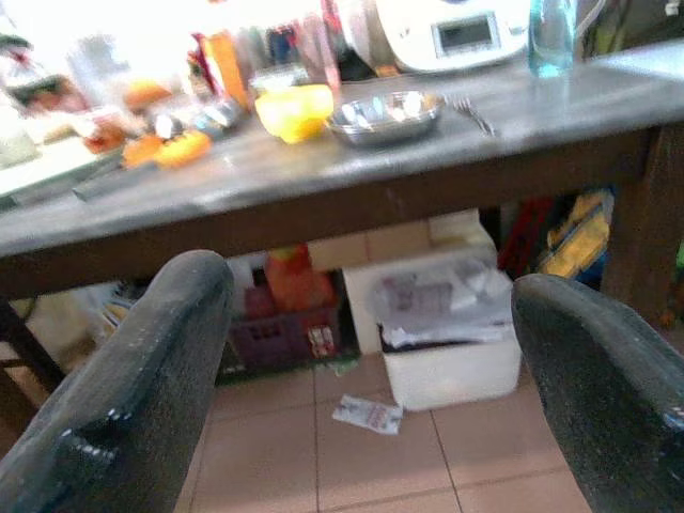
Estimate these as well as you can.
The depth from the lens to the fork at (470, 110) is 57.2 cm.
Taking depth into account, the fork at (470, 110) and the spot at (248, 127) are 36.9 cm apart.
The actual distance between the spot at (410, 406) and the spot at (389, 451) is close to 11.6 cm.
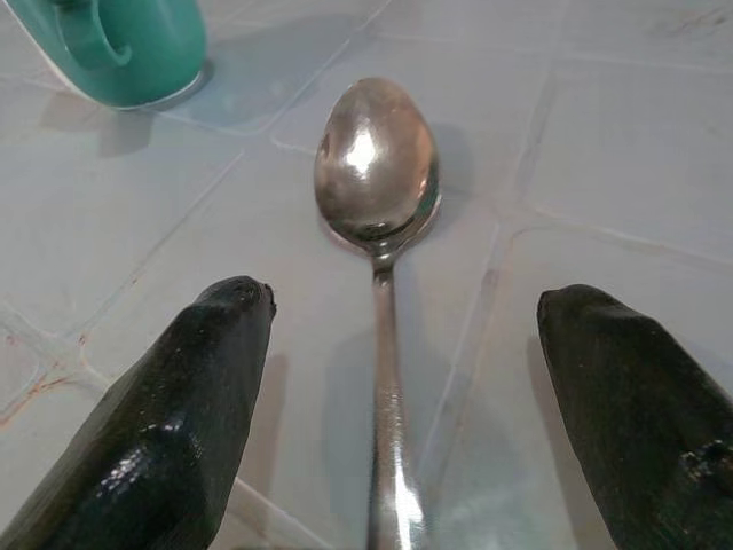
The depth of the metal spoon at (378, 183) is 13.6 cm.
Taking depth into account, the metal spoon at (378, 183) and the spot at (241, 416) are 7.9 cm apart.
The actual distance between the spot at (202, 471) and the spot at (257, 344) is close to 3.2 cm.
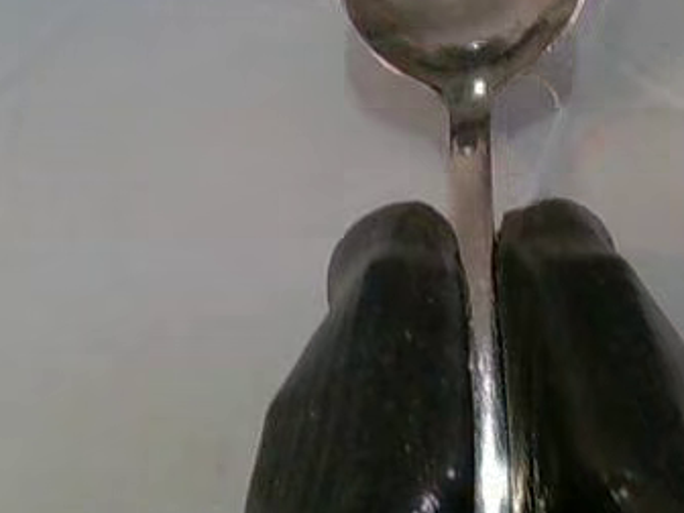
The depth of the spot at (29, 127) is 15.4 cm.
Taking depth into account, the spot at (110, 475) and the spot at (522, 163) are 7.2 cm apart.
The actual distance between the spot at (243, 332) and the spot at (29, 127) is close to 6.8 cm.
